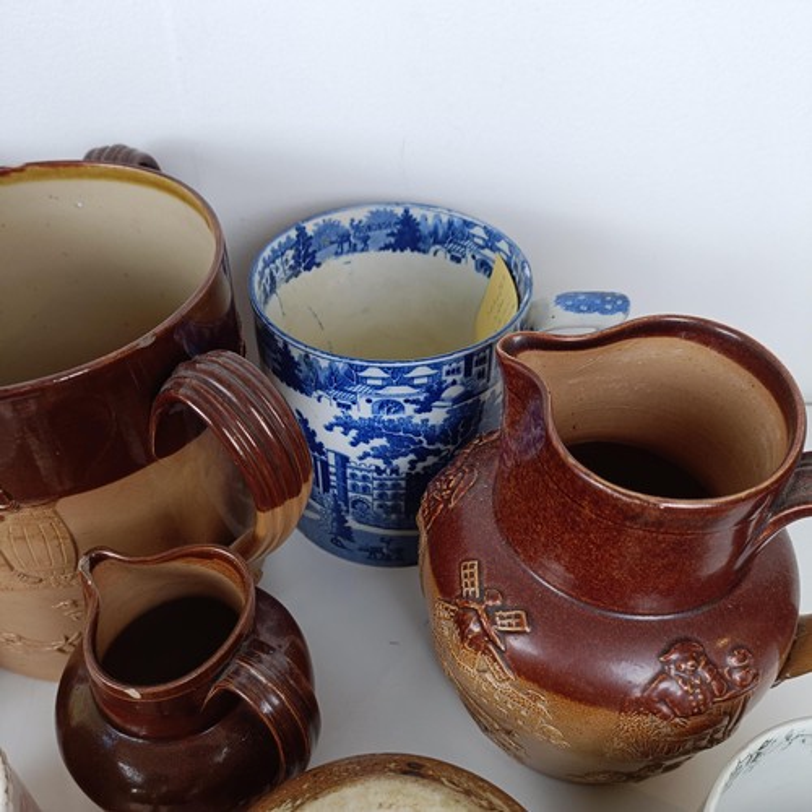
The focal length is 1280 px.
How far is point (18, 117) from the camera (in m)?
0.510
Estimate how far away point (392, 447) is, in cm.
48.8
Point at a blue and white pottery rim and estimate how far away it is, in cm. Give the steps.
Location: (431, 208)
Opposite edges: (249, 283), (531, 273)
Apparent span = sqrt((531 - 249)^2 + (283 - 273)^2) = 282 px
True span: about 11.2 cm
Distance = focal length * true span / apparent span = 1280 * 11.2 / 282 = 50.8 cm
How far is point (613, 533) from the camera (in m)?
0.399
